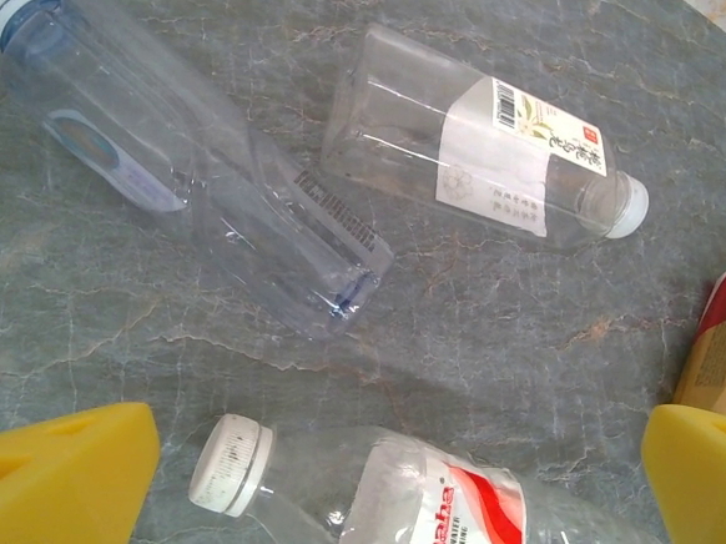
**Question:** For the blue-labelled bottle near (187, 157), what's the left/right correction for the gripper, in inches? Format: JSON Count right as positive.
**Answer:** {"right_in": -3.0}

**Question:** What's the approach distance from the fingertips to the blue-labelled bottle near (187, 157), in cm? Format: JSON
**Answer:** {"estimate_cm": 10.1}

